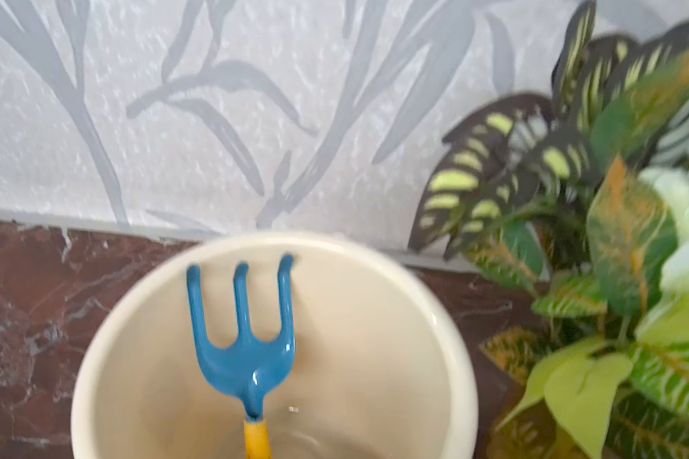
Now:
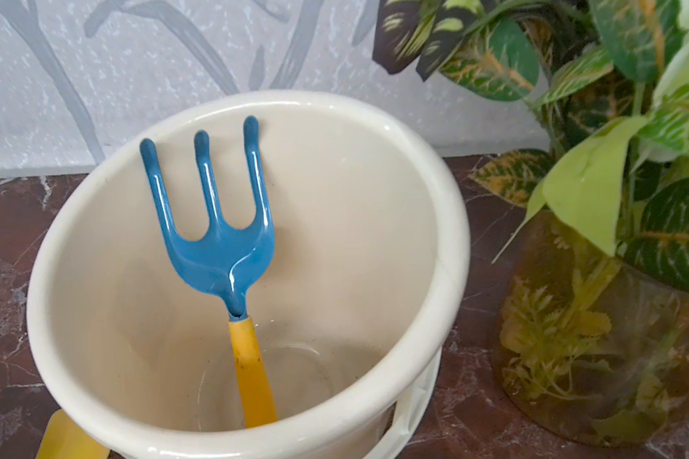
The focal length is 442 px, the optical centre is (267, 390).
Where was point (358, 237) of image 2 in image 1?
[371, 360]
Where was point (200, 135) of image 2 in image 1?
[242, 266]
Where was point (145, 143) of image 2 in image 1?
[191, 266]
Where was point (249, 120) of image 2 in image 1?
[286, 255]
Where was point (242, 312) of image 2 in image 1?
[258, 414]
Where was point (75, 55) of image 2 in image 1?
[114, 130]
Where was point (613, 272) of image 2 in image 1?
hidden
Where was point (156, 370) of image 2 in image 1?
[170, 455]
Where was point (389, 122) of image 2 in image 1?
[412, 283]
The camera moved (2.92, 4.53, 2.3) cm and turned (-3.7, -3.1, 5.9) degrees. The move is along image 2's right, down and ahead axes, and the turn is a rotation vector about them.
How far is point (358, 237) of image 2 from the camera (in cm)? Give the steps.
Same point in image 1: (371, 360)
Lens distortion: small, but non-square pixels can throw off triangulation
Estimated depth ≈ 29.2 cm
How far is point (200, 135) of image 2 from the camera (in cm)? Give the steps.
Same point in image 1: (242, 266)
Lens distortion: small, but non-square pixels can throw off triangulation
Estimated depth ≈ 26.8 cm
